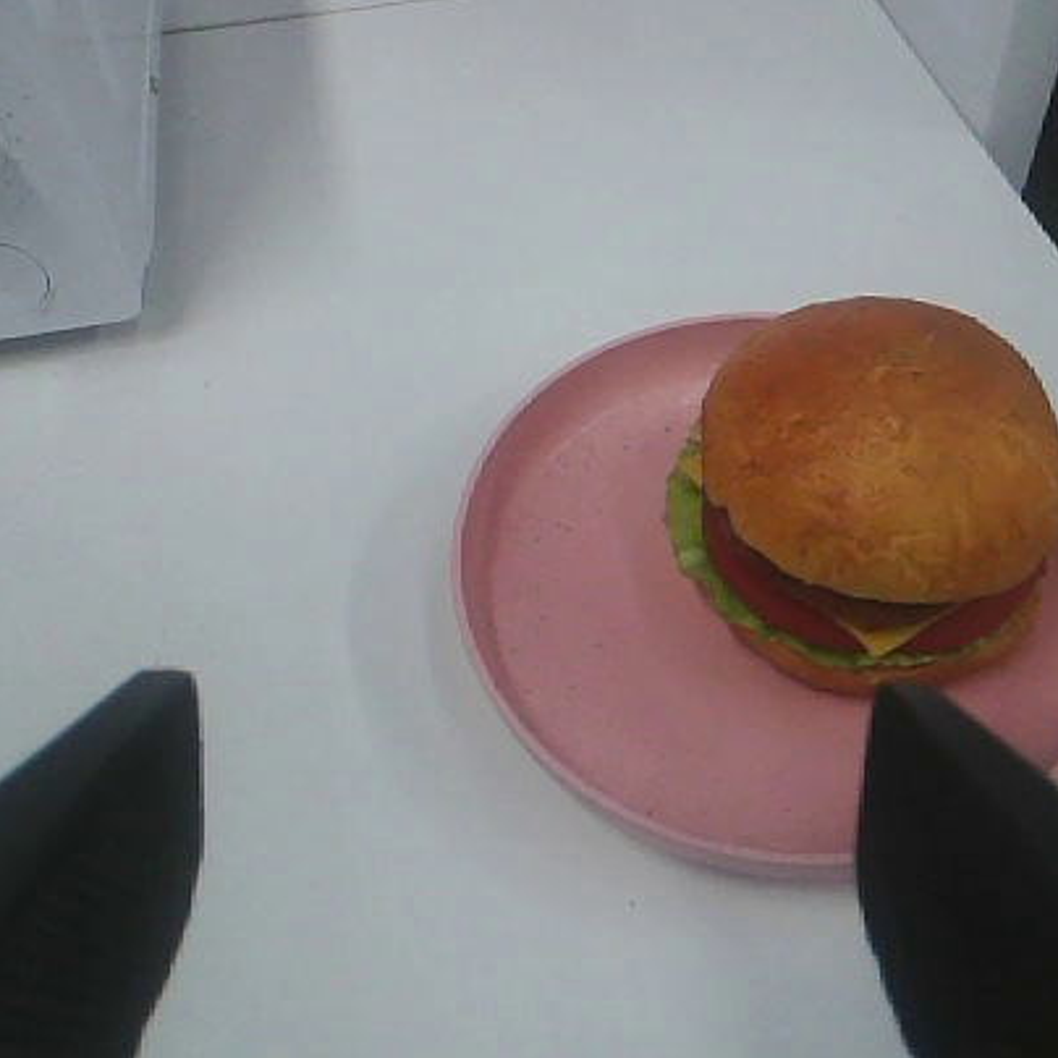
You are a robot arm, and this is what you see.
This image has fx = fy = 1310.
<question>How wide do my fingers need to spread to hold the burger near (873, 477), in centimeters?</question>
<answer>10.0 cm</answer>
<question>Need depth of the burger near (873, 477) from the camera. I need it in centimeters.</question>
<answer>34.3 cm</answer>
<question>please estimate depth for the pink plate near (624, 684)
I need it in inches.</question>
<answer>15.7 in</answer>
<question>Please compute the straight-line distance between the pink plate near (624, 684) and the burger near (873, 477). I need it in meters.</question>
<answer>0.106 m</answer>
